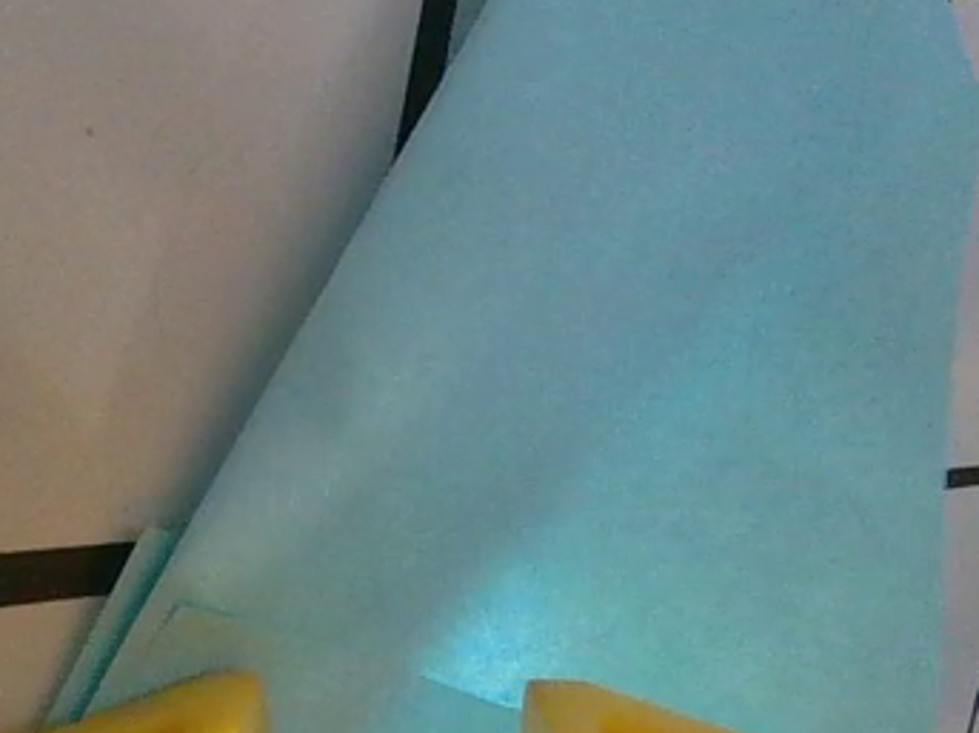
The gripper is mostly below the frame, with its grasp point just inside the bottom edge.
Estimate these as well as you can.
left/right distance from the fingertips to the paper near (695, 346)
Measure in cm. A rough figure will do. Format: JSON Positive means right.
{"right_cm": 3}
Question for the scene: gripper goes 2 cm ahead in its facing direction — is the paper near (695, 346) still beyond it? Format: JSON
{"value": true}
